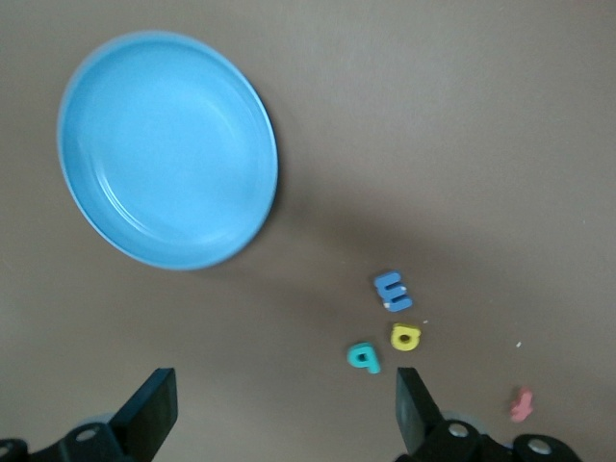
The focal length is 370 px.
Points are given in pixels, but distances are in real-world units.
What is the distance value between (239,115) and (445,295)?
0.244 m

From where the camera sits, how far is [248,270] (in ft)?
1.190

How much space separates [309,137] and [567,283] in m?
0.262

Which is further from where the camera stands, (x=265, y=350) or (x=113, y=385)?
(x=113, y=385)

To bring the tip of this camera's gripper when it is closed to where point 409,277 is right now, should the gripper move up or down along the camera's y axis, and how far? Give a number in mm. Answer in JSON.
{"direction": "up", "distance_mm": 23}

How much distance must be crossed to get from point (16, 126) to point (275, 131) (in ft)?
0.834

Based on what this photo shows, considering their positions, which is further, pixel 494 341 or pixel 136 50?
pixel 494 341

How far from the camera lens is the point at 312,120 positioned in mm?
319

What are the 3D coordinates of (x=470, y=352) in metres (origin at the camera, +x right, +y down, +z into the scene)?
(0.153, 0.113, 0.356)

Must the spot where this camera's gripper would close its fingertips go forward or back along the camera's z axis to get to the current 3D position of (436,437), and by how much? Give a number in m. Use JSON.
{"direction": "back", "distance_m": 0.062}

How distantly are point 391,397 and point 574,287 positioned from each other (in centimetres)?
20.0

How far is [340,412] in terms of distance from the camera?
0.391 metres

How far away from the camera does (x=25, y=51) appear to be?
0.336m

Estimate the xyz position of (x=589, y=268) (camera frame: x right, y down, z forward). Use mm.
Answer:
(243, 29, 322)

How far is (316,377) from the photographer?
38.4 cm

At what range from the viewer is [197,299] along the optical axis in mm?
378

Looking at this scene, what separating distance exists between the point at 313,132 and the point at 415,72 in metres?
0.095

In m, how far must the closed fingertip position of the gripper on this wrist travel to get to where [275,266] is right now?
0.198

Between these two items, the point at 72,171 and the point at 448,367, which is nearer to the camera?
the point at 72,171

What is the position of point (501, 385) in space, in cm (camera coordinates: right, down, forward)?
(18.6, 14.7, 36.1)

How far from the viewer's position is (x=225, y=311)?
0.378 m

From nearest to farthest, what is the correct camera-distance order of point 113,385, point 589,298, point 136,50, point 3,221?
1. point 136,50
2. point 589,298
3. point 3,221
4. point 113,385

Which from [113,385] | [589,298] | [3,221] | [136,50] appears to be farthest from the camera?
[113,385]

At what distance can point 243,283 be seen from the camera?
36.7cm

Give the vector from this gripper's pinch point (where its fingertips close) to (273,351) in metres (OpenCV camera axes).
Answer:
(-0.028, 0.057, 0.218)

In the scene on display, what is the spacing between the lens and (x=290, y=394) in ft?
1.290

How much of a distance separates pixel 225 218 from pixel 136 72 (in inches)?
5.72
